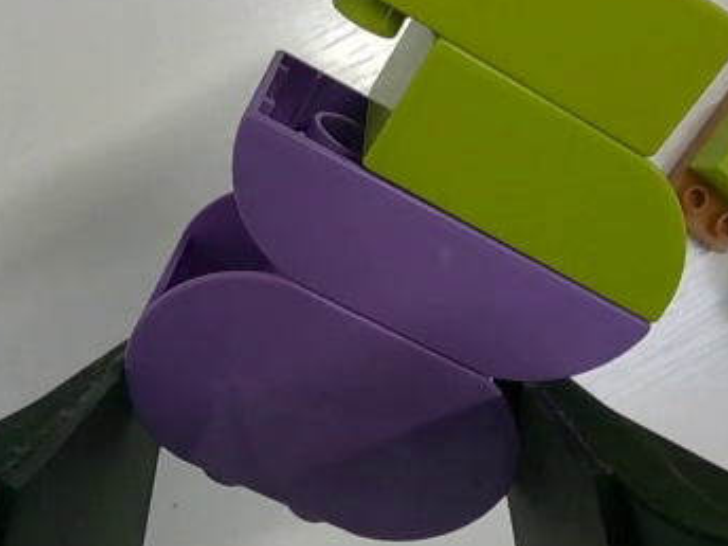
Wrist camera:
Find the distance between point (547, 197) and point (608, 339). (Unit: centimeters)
2.5 cm
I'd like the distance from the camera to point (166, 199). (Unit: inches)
10.7 in
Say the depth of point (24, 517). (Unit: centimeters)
8.8 cm
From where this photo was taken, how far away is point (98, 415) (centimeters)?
11.2 cm
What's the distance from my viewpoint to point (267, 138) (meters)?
0.106 m
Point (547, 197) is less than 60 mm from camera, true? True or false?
false
